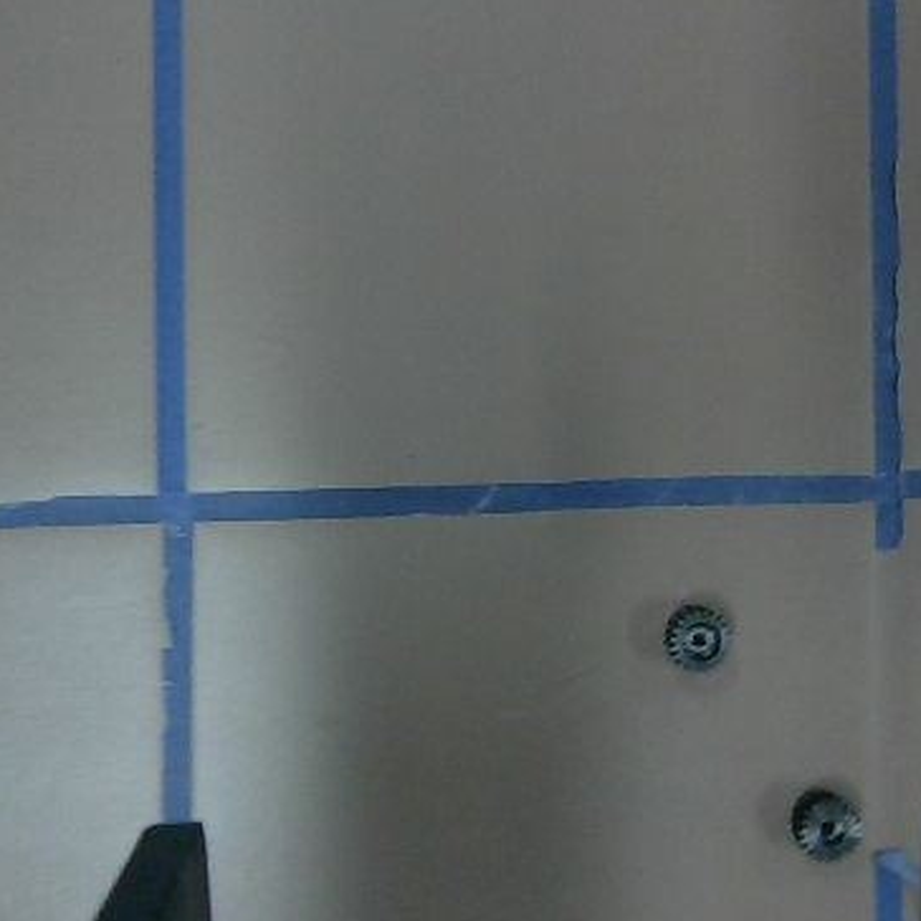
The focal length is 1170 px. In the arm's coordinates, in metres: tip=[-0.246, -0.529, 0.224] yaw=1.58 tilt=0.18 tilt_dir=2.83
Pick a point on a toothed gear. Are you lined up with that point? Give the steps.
Toothed gear: at (699, 633)
Spot straight below the gripper: (471, 631)
Error right in the picture ≈ 0.076 m
Error up in the picture ≈ -0.003 m
Picture right, in the arm's axes = (cos(yaw), sin(yaw)) = (cos(1.58), sin(1.58)) = (-0.009, 1.000)
Picture up, in the arm's axes = (-sin(yaw), cos(yaw)) = (-1.000, -0.009)
Move = error right × picture right + error up × picture up = 0.076 × (-0.009, 1.000) + (-0.003) × (-1.000, -0.009) = (0.002, 0.076) m
Goal = tip + move = (-0.246, -0.529) + (0.002, 0.076) = (-0.244, -0.453) m
Length of the move = √(0.002² + 0.076²) = 0.076 m
Lined up (within 0.02 m)? 0.076 ≥ 0.02, so no
